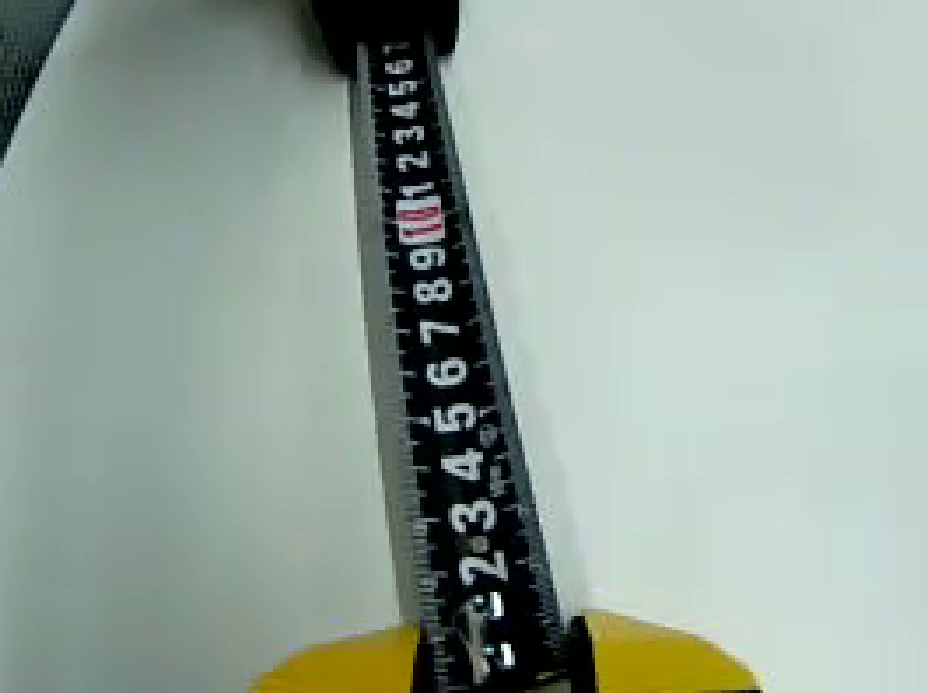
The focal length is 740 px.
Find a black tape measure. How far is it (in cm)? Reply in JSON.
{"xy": [464, 498], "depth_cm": 12.7}
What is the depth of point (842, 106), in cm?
20.6
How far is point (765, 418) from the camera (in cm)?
15.0
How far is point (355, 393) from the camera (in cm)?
15.8
